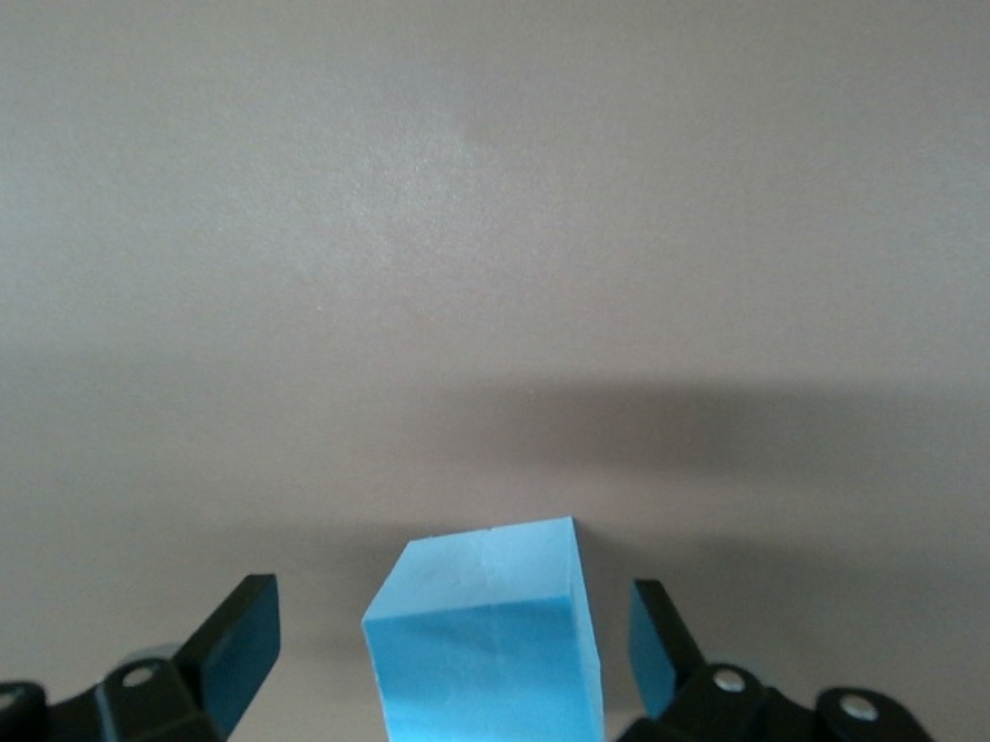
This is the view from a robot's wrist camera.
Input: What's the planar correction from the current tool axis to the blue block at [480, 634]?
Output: right: 0.2 inches / down: 0.5 inches
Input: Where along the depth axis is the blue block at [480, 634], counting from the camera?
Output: 6.4 inches
